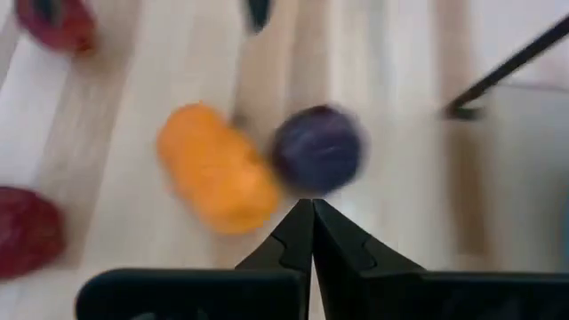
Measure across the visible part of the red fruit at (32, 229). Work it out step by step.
Actual size: about 4.6 cm
Endpoints: (32, 192), (32, 269)
Size in pixels = 269 - 192 = 77 px
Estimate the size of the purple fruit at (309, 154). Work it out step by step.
Actual size: about 5.5 cm
Endpoints: (278, 170), (356, 131)
Size in pixels = sqrt((356 - 278)^2 + (170 - 131)^2) = 87 px
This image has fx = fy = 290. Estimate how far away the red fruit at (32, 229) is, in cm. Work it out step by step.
Depth = focal length * actual size / size in pixels = 290 * 4.6 / 77 = 17.3 cm
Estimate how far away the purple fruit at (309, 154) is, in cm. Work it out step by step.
Depth = focal length * actual size / size in pixels = 290 * 5.5 / 87 = 18.3 cm
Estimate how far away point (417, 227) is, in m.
0.21
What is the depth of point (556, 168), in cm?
23.1
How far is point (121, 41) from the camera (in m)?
0.24
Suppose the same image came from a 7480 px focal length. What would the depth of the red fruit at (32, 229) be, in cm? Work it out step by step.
Depth = focal length * actual size / size in pixels = 7480 * 4.6 / 77 = 446.9 cm
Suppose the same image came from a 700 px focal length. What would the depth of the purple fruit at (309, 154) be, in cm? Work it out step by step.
Depth = focal length * actual size / size in pixels = 700 * 5.5 / 87 = 44.3 cm
